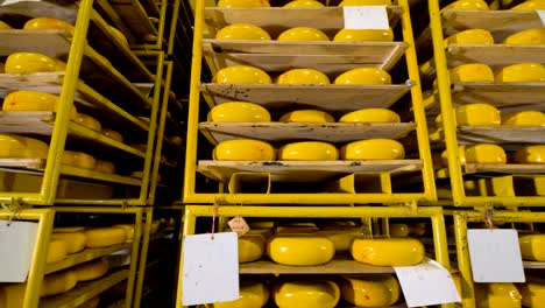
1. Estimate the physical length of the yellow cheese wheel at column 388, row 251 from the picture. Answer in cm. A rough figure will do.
Approximately 32 cm.
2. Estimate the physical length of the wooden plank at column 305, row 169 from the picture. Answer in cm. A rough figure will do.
Approximately 107 cm.
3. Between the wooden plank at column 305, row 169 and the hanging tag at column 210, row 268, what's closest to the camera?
The hanging tag is nearer.
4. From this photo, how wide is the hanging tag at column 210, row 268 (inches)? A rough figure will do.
Close to 9 in.
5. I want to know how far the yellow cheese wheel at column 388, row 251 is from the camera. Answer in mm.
I'd say 1425 mm.
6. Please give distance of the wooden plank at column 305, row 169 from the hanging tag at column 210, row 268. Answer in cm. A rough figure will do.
Around 62 cm.
